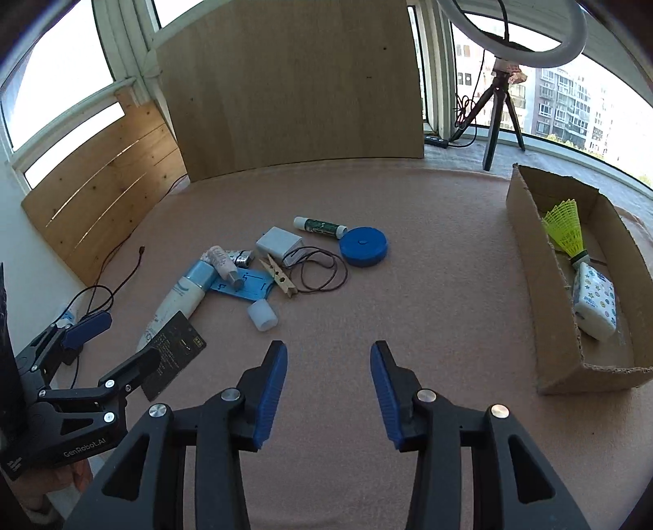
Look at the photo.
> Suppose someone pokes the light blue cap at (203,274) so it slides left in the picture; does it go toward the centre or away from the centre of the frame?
away from the centre
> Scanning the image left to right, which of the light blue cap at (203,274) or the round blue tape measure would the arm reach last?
the round blue tape measure
